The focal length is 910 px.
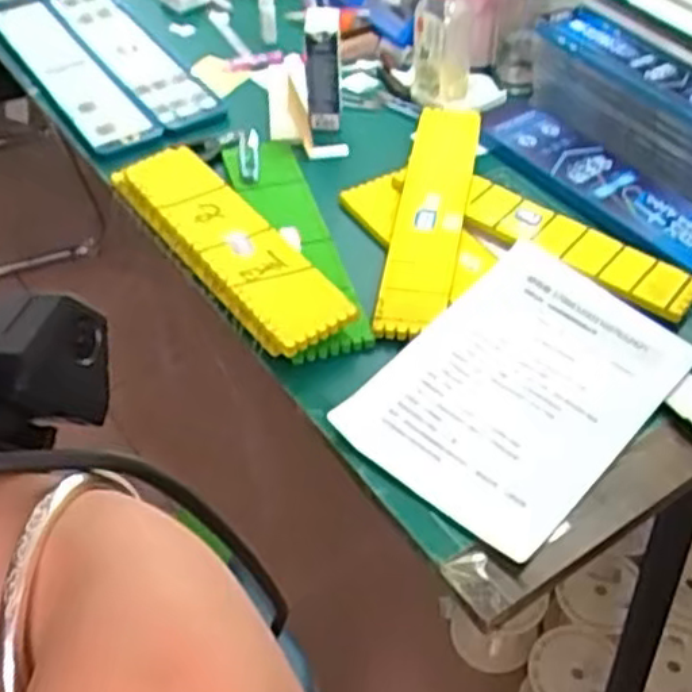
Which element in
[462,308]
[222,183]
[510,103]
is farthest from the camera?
[510,103]

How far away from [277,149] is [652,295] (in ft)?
1.538

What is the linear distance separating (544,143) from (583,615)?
0.722 metres

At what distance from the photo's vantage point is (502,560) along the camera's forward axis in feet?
2.356

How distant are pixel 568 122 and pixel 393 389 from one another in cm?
49.8

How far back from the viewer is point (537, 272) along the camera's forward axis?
0.924m

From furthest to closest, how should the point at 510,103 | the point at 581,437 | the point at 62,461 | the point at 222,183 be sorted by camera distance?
the point at 510,103 → the point at 222,183 → the point at 581,437 → the point at 62,461

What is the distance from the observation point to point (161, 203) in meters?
0.997

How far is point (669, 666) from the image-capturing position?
1.312 metres

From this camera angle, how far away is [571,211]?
1.004m

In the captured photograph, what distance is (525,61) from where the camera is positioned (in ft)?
4.057

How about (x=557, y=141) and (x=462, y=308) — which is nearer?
(x=462, y=308)

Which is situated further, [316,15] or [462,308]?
[316,15]

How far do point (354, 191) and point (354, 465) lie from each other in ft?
1.206

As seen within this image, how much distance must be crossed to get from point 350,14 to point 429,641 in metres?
1.000

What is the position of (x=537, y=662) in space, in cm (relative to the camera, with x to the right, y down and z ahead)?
(28.2, 46.7, 133.5)

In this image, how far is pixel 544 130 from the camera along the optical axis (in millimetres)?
1116

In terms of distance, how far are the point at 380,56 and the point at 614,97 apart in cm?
35.0

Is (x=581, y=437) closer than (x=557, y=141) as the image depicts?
Yes

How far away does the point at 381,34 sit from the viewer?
126.6 cm

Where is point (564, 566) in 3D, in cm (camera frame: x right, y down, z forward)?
(17.3, 17.5, 71.7)

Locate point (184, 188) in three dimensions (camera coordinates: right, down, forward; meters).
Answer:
(-0.181, -0.177, 1.026)

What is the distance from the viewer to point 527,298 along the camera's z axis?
905 millimetres
